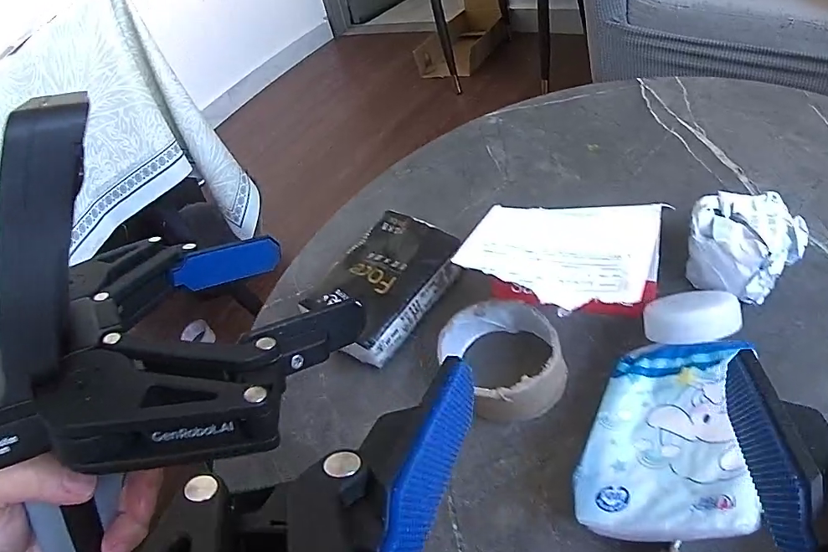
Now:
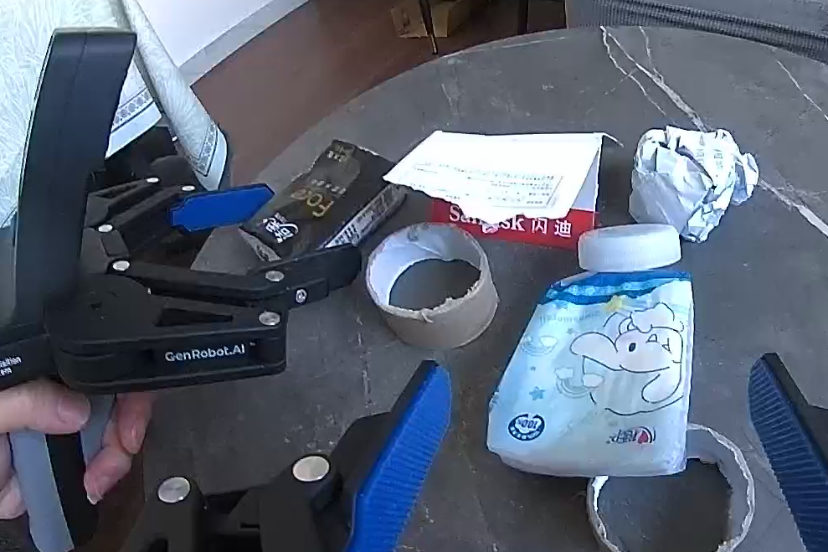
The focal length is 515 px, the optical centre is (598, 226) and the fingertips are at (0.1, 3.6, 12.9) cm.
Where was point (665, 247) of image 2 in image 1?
[727, 318]
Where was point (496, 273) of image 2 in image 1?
[563, 344]
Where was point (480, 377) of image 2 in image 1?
[556, 447]
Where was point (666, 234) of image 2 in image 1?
[727, 303]
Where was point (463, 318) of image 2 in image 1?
[538, 394]
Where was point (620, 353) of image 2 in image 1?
[696, 425]
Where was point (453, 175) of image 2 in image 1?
[522, 256]
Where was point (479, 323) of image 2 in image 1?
[552, 396]
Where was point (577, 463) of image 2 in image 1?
[662, 530]
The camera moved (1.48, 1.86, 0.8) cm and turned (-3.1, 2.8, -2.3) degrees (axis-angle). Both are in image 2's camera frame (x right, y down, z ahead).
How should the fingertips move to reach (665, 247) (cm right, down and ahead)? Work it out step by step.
In image 1: (727, 318)
Lens distortion: small
With the camera's turn undone = (727, 318) rotated by (3.1, -2.8, 2.3) degrees = (696, 293)
Disparity in y = 293 - 247 = 46 px
Pixels from centre = 293 - 226 = 67 px
Depth = (focal length * move down - pixels from centre * move ahead) / disparity = (515 * 1.86 - 67 * 0.8) / 46 = (957.9 - 53.6) / 46 = 904.3 / 46 = 19.7 cm
Right of the camera = (x - centre x) * depth / focal length = (665 - 598) * 19.7 / 515 = 2.6 cm
Down from the camera = (y - centre y) * depth / focal length = (247 - 226) * 19.7 / 515 = 0.8 cm
Offset = (right, down, depth) - fingertips = (2.6, 0.8, 19.7) - (0.1, 3.6, 12.9) = (2.5, -2.8, 6.8) cm
Would closing now pinch that exact spot? no
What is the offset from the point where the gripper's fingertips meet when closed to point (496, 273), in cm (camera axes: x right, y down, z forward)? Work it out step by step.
In image 1: (563, 344)
Lens distortion: small
With the camera's turn undone = (563, 344) rotated by (3.1, -2.8, 2.3) degrees = (534, 314)
Disparity in y = 314 - 273 = 41 px
Pixels from centre = 314 - 226 = 88 px
Depth = (focal length * move down - pixels from centre * move ahead) / disparity = (515 * 1.86 - 88 * 0.8) / 41 = (957.9 - 70.4) / 41 = 887.5 / 41 = 21.6 cm
Right of the camera = (x - centre x) * depth / focal length = (496 - 598) * 21.6 / 515 = -4.3 cm
Down from the camera = (y - centre y) * depth / focal length = (273 - 226) * 21.6 / 515 = 2.0 cm
Offset = (right, down, depth) - fingertips = (-4.3, 2.0, 21.6) - (0.1, 3.6, 12.9) = (-4.4, -1.6, 8.7) cm
Would closing now pinch that exact spot? no
